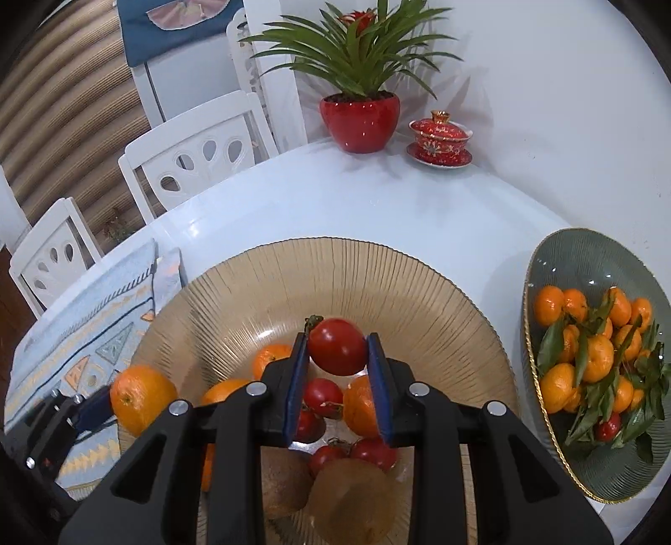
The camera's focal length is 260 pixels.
Q: how far away is pixel 439,336 from the camera in this shot
Use cm.
A: roughly 17.0 centimetres
Q: how far away is pixel 439,336 from pixel 394,208
Use cm.
A: roughly 22.2 centimetres
Q: what depth is pixel 500,175 at
Use cm.
A: roughly 37.5 centimetres
Q: Pixel 500,175 from pixel 161,97, distance, in cm?
A: roughly 109.3 centimetres
Q: is pixel 394,208 more distant from the lens than pixel 193,401
Yes or no?
A: yes
